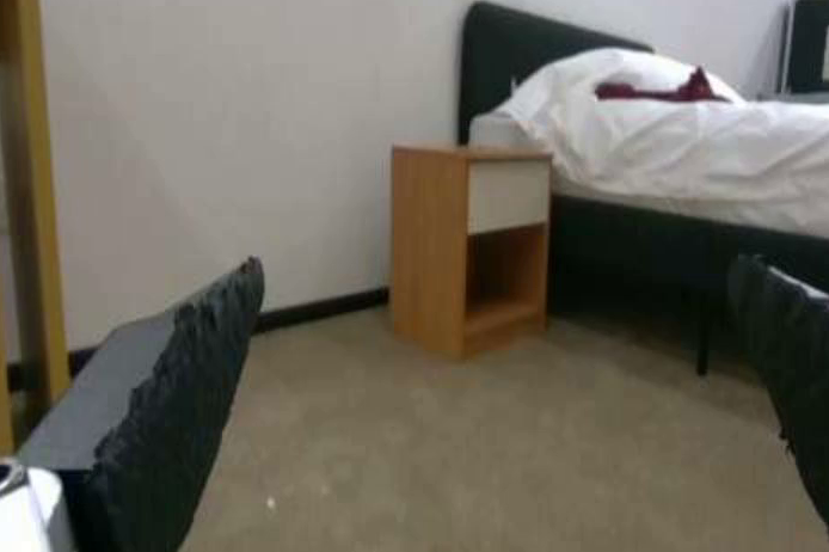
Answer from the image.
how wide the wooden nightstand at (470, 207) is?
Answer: ~1.6 feet.
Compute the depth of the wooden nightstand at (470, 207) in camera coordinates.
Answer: ~5.0 feet.
